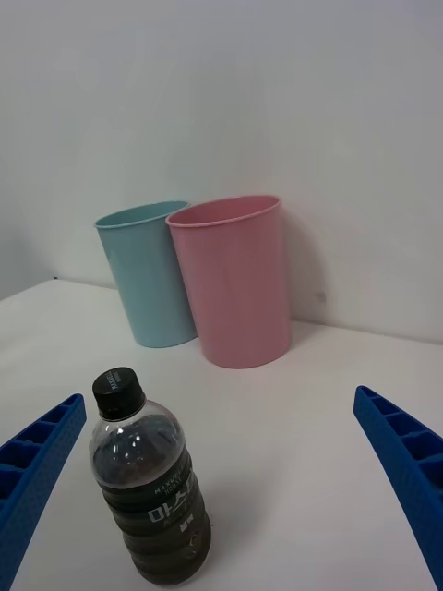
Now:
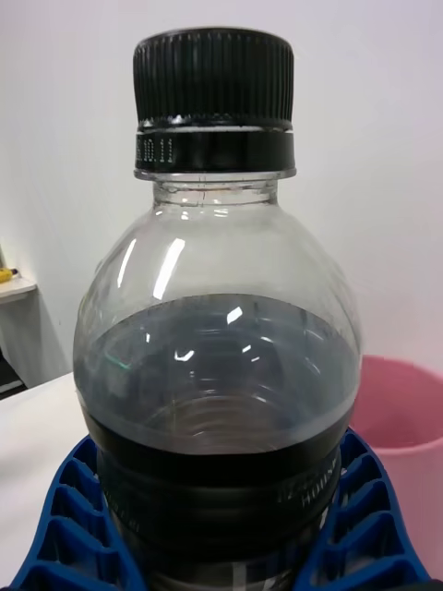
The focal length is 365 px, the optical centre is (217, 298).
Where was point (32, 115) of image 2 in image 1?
out of view
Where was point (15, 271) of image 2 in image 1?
out of view
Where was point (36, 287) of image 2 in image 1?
out of view
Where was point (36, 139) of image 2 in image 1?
out of view
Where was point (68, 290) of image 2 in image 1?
out of view
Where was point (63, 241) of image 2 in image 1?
out of view
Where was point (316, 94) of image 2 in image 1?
out of view
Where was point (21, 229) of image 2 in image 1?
out of view
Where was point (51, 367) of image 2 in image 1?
out of view
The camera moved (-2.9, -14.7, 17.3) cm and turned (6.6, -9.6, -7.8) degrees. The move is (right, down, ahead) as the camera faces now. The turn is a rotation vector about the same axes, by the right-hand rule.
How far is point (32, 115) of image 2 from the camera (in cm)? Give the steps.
Same point in image 1: out of view, so can't triangulate
Estimated depth ≈ 103.2 cm
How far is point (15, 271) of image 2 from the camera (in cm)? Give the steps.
Same point in image 1: out of view, so can't triangulate
Estimated depth ≈ 177.8 cm
